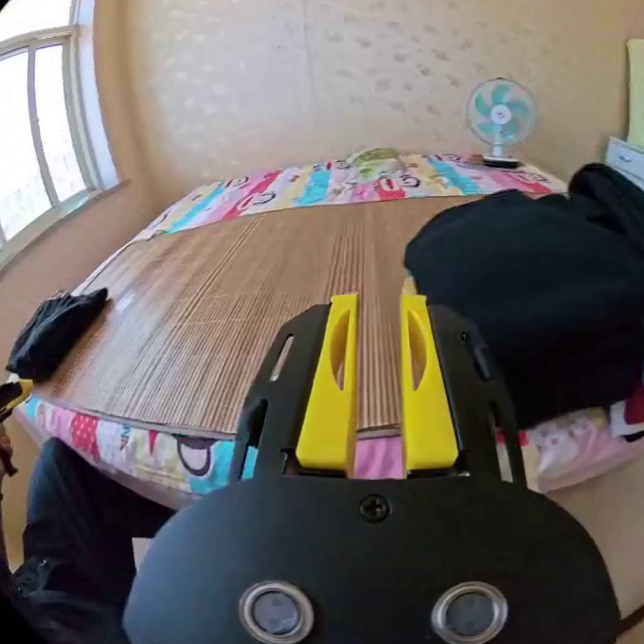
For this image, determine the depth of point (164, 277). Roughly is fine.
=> About 0.9m.
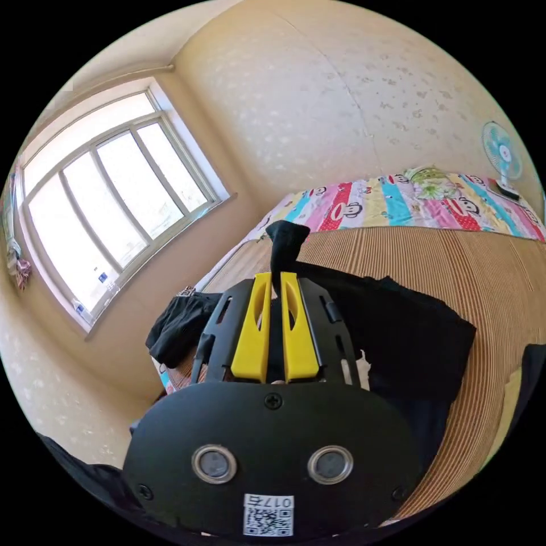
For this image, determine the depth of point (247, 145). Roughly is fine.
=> About 1.5m.
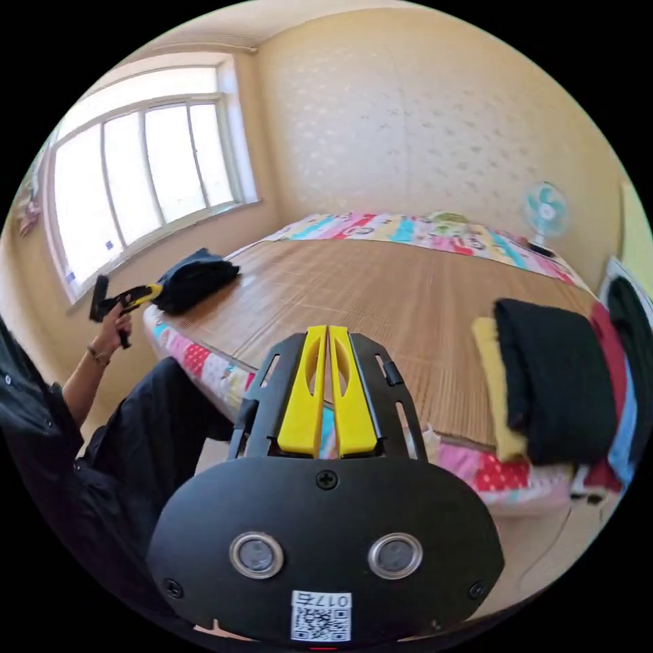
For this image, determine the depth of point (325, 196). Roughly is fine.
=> About 1.9m.
